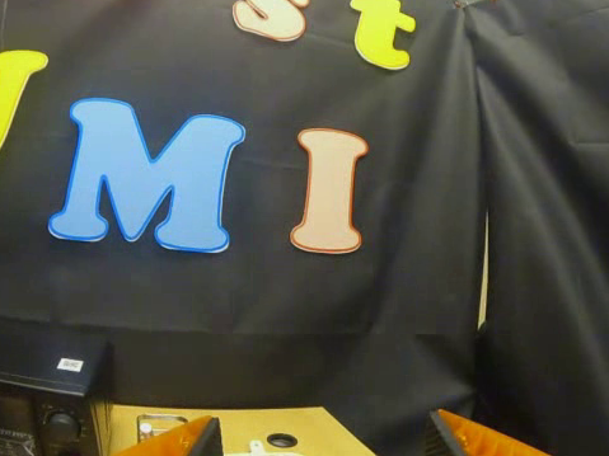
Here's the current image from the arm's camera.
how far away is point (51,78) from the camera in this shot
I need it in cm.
About 68.1 centimeters.
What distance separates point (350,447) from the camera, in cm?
About 59.9 centimeters.
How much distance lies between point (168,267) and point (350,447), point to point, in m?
About 0.495 meters.
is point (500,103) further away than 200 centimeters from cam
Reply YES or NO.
NO.
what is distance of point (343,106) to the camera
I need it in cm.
About 92.1 centimeters.
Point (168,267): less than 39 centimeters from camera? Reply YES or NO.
NO.
